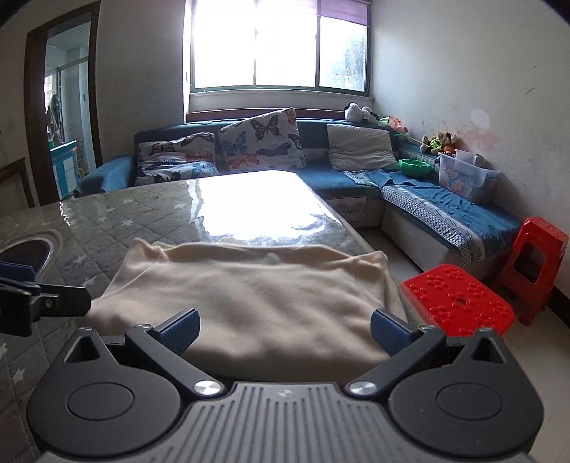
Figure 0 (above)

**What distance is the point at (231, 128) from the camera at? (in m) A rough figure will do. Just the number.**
1.8

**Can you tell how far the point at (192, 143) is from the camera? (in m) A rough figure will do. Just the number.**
1.7

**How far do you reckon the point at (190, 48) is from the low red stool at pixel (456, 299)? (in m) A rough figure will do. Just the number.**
3.0

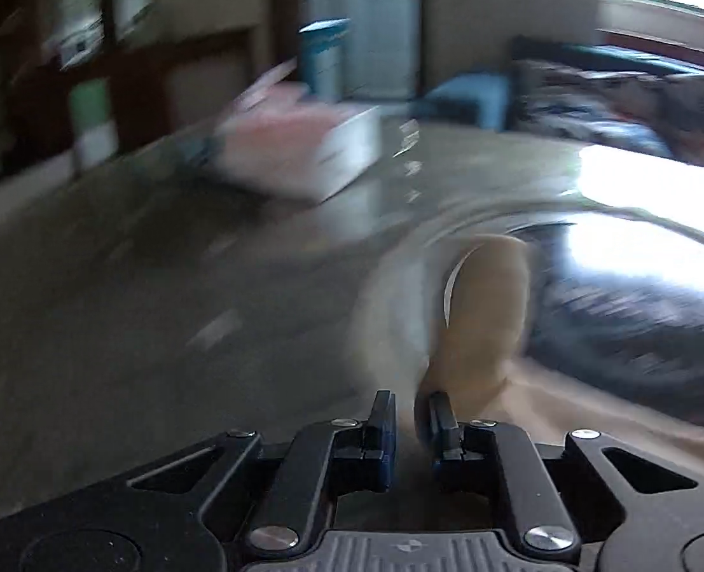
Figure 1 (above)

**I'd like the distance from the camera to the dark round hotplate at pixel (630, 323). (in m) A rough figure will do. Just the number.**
0.2

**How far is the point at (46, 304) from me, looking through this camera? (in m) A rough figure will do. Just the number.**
0.3

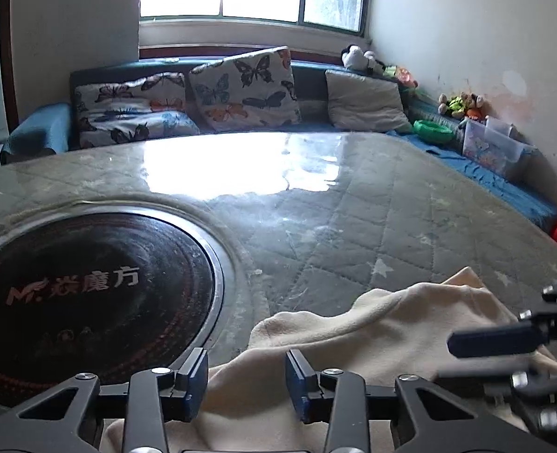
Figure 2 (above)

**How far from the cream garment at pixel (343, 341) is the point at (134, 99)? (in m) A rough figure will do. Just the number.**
1.8

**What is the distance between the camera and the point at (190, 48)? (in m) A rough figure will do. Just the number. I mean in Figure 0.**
2.0

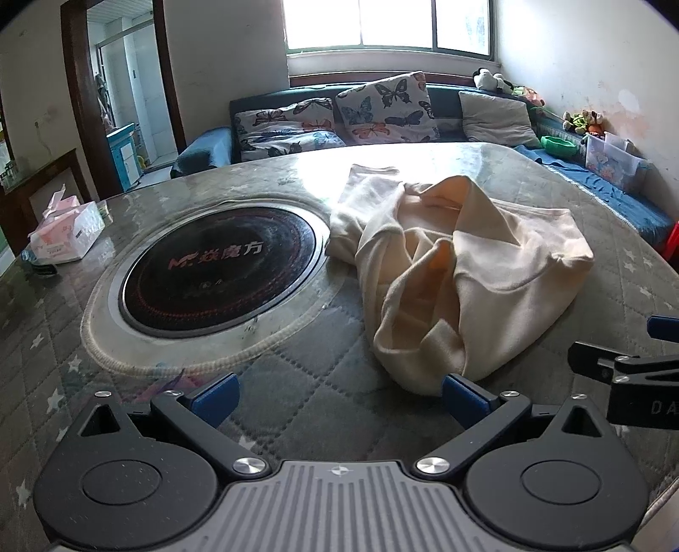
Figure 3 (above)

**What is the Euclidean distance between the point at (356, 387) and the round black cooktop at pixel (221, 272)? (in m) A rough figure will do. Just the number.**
0.2

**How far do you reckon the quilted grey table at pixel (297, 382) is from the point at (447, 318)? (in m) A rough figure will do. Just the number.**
0.1

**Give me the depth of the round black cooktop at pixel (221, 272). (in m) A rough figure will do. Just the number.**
0.3

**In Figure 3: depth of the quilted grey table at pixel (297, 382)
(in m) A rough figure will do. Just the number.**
0.2

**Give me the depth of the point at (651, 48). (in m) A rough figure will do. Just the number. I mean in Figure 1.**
1.7

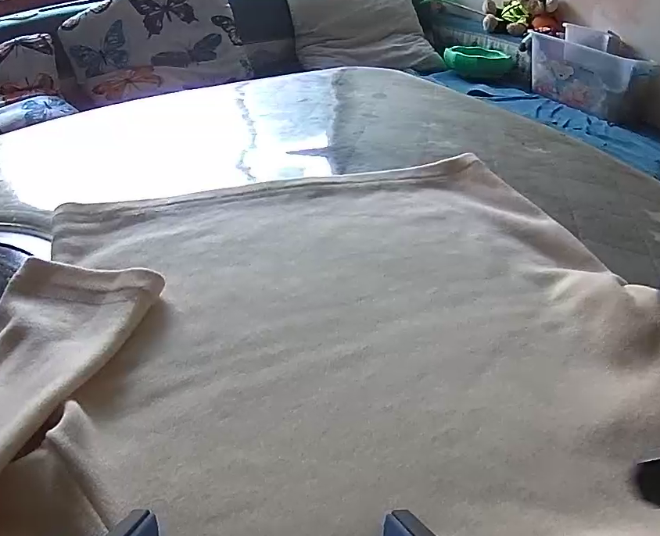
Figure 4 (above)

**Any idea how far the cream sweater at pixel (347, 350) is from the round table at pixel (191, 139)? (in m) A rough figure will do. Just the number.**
0.3

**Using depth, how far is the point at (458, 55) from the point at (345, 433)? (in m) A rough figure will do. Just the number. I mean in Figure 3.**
3.2

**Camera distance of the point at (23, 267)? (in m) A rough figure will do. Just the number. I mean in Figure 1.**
0.3

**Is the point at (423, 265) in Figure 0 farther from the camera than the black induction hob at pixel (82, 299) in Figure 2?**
yes

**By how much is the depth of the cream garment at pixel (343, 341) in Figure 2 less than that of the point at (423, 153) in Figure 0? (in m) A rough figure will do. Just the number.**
1.7

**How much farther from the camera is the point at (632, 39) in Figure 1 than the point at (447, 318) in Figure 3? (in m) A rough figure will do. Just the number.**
1.5

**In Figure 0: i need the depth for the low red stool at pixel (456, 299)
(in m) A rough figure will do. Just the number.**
0.5

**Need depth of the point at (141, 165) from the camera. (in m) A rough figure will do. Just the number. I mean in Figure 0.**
1.6

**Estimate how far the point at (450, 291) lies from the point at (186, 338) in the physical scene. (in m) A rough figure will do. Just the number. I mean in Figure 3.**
0.2

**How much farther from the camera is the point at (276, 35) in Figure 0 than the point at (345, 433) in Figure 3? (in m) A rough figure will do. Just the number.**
2.0

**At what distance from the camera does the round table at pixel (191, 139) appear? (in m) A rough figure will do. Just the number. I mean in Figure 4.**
0.5

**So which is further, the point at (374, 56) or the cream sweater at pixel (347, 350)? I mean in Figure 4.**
point at (374, 56)

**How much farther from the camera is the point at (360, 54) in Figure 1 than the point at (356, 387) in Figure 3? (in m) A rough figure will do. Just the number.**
3.8

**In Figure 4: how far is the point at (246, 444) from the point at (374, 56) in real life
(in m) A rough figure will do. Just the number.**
2.2

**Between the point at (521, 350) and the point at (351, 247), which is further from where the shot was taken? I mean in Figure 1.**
point at (351, 247)

